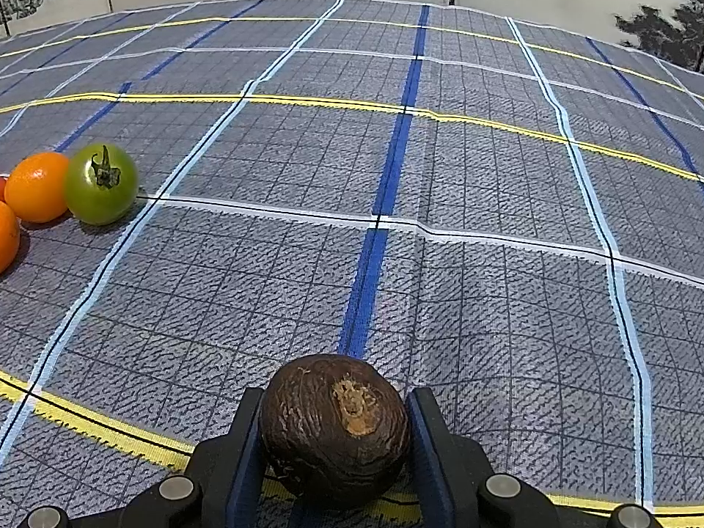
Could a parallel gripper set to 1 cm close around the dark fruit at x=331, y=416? No.
